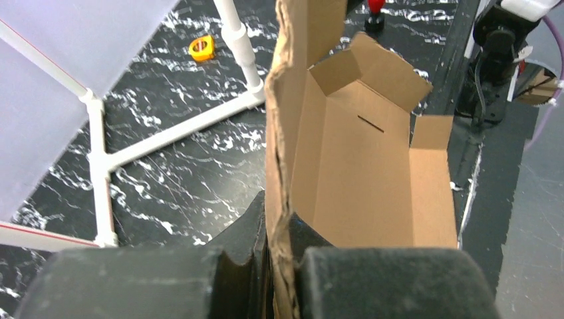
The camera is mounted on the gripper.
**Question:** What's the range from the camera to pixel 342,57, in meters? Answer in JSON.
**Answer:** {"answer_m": 0.414}

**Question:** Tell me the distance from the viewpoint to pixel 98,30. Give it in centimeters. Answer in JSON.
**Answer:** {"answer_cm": 66.0}

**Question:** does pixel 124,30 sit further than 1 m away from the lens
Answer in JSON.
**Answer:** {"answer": false}

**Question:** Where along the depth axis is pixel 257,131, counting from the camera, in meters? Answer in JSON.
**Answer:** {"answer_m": 0.567}

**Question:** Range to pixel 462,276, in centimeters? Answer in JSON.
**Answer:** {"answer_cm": 3.2}

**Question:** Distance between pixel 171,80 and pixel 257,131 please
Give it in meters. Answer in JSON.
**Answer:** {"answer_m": 0.280}

